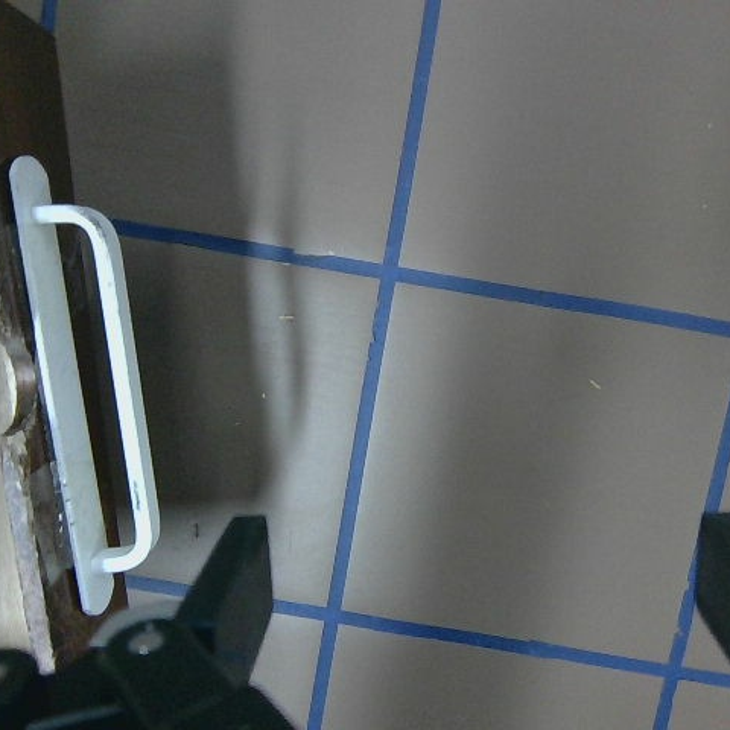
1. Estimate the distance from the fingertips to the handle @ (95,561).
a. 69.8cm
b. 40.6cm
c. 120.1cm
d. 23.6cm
d.
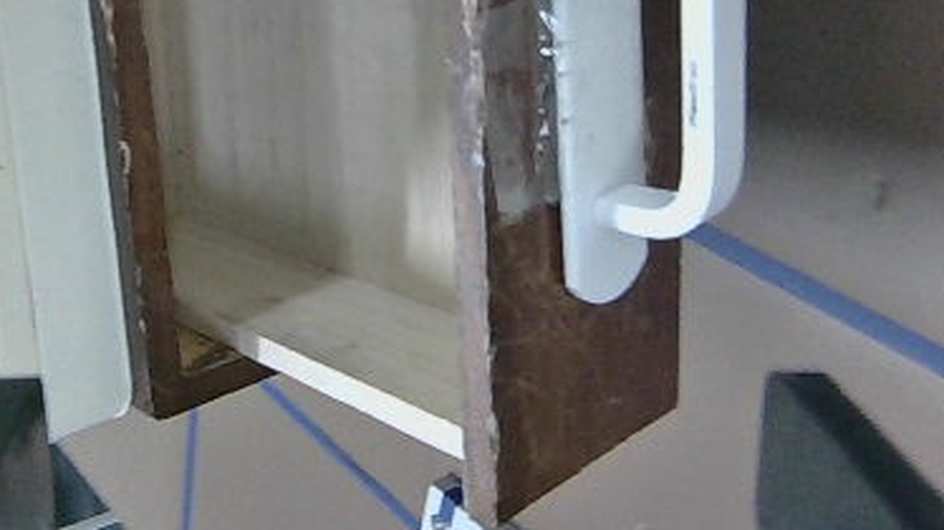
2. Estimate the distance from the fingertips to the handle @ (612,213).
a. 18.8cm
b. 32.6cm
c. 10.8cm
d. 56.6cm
c.
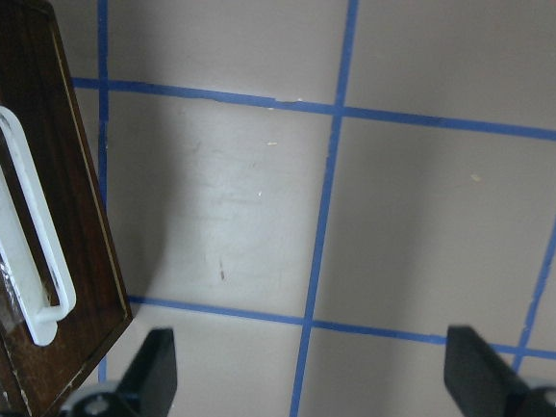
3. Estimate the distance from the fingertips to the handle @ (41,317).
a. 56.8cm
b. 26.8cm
b.
